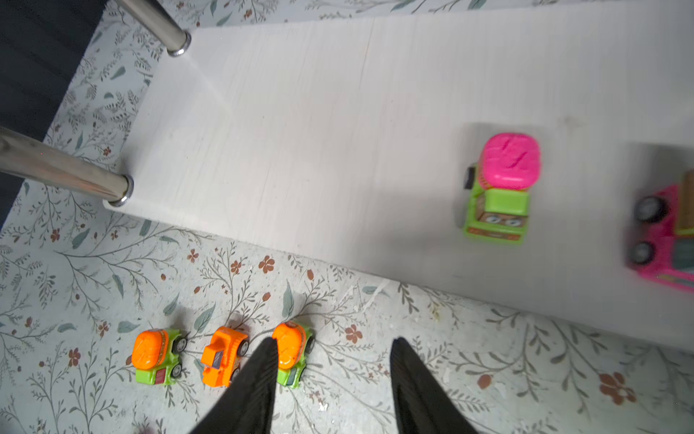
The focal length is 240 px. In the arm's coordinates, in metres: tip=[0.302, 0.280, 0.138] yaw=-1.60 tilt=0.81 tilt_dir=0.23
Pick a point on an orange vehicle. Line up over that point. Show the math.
Orange vehicle: at (227, 347)
Spot straight below the gripper: (370, 319)
Gap right in the picture ≈ -0.123 m
Gap up in the picture ≈ -0.021 m
Picture right, in the arm's axes = (cos(yaw), sin(yaw)) = (cos(-1.60), sin(-1.60)) = (-0.029, -1.000)
Picture up, in the arm's axes = (-sin(yaw), cos(yaw)) = (1.000, -0.029)
Move = gap right × picture right + gap up × picture up = -0.123 × (-0.029, -1.000) + (-0.021) × (1.000, -0.029) = (-0.017, 0.124) m
New position = tip + move = (0.302, 0.280) + (-0.017, 0.124) = (0.285, 0.404) m
Length of the move = √((-0.017)² + 0.124²) = 0.125 m
Lined up to begin with (within 0.02 m)? 0.125 ≥ 0.02, so no
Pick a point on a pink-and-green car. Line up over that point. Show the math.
Pink-and-green car: at (504, 174)
Spot straight below the gripper: (370, 319)
Gap right in the picture ≈ 0.083 m
Gap up in the picture ≈ 0.072 m
Picture right, in the arm's axes = (cos(yaw), sin(yaw)) = (cos(-1.60), sin(-1.60)) = (-0.029, -1.000)
Picture up, in the arm's axes = (-sin(yaw), cos(yaw)) = (1.000, -0.029)
Move = gap right × picture right + gap up × picture up = 0.083 × (-0.029, -1.000) + 0.072 × (1.000, -0.029) = (0.070, -0.085) m
New position = tip + move = (0.302, 0.280) + (0.070, -0.085) = (0.372, 0.195) m
Length of the move = √(0.070² + (-0.085)²) = 0.110 m
Lined up to begin with (within 0.02 m)? 0.110 ≥ 0.02, so no
